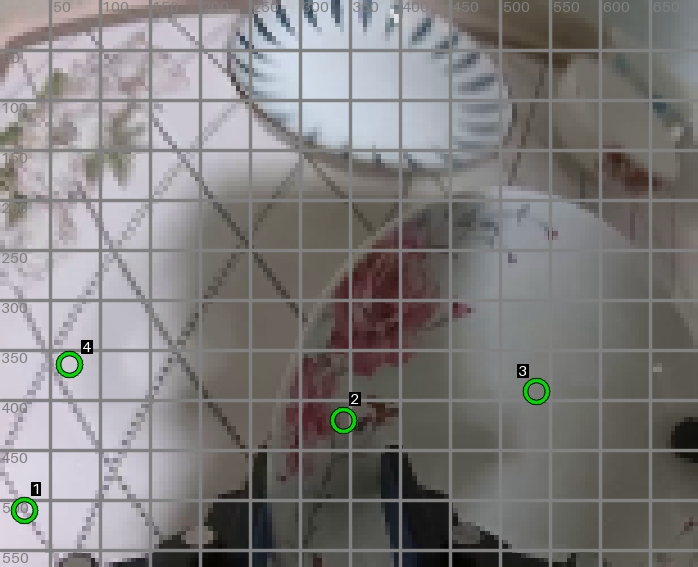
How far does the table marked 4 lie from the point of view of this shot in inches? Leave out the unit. 6.5
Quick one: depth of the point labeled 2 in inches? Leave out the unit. 4.4
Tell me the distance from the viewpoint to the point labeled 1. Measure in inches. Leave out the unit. 5.2
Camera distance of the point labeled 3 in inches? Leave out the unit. 5.7
